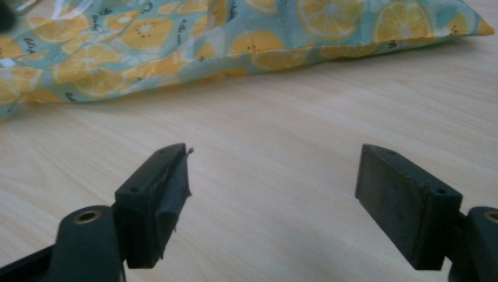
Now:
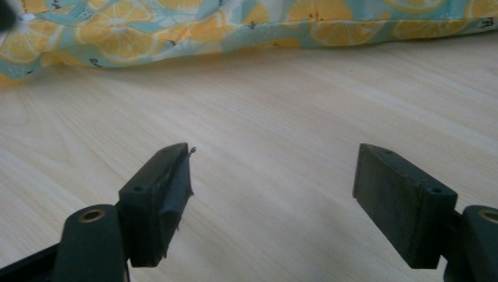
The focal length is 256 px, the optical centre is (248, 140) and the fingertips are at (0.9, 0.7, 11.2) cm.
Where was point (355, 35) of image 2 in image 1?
[289, 60]
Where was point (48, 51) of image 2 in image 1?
[29, 91]
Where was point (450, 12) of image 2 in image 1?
[361, 38]
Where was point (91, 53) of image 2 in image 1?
[67, 90]
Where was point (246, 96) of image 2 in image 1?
[202, 118]
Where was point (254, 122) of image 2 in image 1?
[210, 138]
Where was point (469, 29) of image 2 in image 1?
[379, 50]
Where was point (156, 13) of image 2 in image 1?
[124, 54]
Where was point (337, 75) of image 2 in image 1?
[279, 94]
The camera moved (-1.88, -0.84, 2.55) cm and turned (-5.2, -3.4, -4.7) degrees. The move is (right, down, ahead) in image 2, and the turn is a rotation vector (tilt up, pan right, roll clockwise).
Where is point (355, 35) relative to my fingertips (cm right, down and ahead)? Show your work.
In image 1: (289, 60)
Lens distortion: small
Without the rotation = (289, 60) rotated by (5.2, 3.4, 4.7) degrees = (314, 37)
Parallax in x = 314 − 355 = -41 px
Pixels from centre = 314 − 248 = 66 px
Depth = (focal length × move right − pixels from centre × move ahead) ÷ parallax = (256 × (-1.88) − 66 × 2.55) ÷ (-41) = (-481.28 − 168.3) ÷ (-41) = -649.58 ÷ (-41) = 15.8 cm
Right of the camera = (x − centre x) × depth ÷ focal length = (355 − 248) × 15.8 ÷ 256 = 6.6 cm
Down from the camera = (y − centre y) × depth ÷ focal length = (35 − 140) × 15.8 ÷ 256 = -6.5 cm
From the fingertips = (right, down, depth) − fingertips = (6.6, -6.5, 15.8) − (0.9, 0.7, 11.2) = (5.7, -7.2, 4.6) cm
Is that point where the fingertips would close? no
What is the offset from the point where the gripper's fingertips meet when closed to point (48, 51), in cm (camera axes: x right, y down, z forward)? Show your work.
In image 1: (29, 91)
Lens distortion: small
Without the rotation = (29, 91) rotated by (5.2, 3.4, 4.7) degrees = (55, 52)
Parallax in x = 55 − 48 = 7 px, too small to triangulate
Depth ≈ 16.8 cm
Right of the camera ≈ -13.3 cm
Down from the camera ≈ -5.9 cm
From the fingertips = (right, down, depth) − fingertips = (-13.3, -5.9, 16.8) − (0.9, 0.7, 11.2) = (-14.2, -6.6, 5.6) cm
Is that point where the fingertips would close? no
